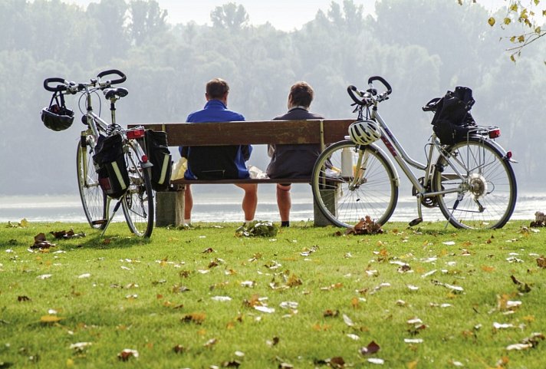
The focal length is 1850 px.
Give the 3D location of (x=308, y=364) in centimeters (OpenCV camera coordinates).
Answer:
(14, 72, 744)

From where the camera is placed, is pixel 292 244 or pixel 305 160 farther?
pixel 305 160

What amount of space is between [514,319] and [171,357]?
2.00 metres

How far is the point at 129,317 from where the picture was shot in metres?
8.96

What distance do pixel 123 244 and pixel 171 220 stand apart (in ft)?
12.3

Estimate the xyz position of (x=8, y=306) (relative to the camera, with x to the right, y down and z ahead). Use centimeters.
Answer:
(-137, 63, 961)

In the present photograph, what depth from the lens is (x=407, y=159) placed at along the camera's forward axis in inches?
683

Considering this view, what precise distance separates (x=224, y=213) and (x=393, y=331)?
66378mm

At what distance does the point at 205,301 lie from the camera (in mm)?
9773

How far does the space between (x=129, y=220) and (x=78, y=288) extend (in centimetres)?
633

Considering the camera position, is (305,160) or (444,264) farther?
(305,160)

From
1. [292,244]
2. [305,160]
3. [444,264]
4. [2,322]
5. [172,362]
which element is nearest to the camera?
[172,362]

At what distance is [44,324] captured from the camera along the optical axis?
8773 millimetres

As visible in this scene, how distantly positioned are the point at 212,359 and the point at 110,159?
854 centimetres

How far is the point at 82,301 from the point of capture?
977cm

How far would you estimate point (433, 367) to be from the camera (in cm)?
735

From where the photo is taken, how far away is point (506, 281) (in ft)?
34.9

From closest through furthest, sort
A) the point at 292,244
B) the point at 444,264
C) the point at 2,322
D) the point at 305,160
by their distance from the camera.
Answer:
the point at 2,322
the point at 444,264
the point at 292,244
the point at 305,160

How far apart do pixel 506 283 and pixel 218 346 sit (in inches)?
119

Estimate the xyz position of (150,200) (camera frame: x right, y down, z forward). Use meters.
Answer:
(-1.05, 0.14, 15.84)

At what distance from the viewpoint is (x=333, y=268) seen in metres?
12.0

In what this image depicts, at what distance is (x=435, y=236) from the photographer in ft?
52.6
